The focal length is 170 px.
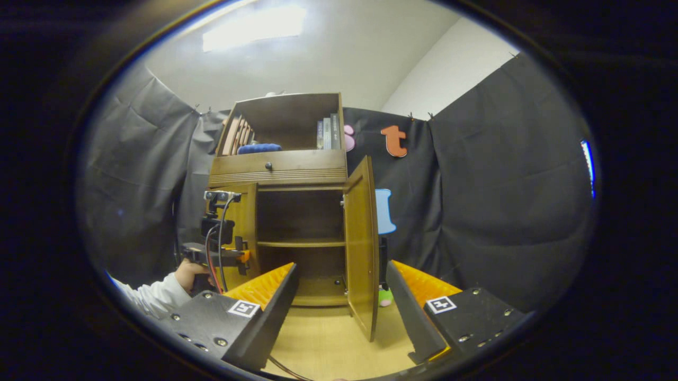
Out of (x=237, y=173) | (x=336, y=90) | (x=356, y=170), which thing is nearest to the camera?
(x=356, y=170)

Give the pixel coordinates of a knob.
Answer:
(268, 166)

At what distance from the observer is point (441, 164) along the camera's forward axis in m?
1.13

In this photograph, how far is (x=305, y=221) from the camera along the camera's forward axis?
940 mm

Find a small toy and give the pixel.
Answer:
(385,297)

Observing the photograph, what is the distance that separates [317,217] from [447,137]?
1.18 meters

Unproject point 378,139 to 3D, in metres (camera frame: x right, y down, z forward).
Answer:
(0.303, -0.480, 1.222)

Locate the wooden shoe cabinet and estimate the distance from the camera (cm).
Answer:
(296, 174), 60.4 cm

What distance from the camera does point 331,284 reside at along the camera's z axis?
0.73 meters

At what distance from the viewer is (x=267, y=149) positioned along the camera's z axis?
64.6cm

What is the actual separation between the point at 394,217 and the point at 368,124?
33.09 inches

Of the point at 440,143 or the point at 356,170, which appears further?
the point at 440,143

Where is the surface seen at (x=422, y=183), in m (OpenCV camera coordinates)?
(0.614, -0.090, 1.141)

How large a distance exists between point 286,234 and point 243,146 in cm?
58.4

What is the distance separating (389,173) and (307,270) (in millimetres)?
915

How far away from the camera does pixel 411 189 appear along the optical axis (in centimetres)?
115.2

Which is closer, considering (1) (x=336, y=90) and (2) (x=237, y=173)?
(2) (x=237, y=173)

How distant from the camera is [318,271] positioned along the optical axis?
2.857ft

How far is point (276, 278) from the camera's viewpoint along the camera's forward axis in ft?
0.38

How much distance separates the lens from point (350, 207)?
0.49m
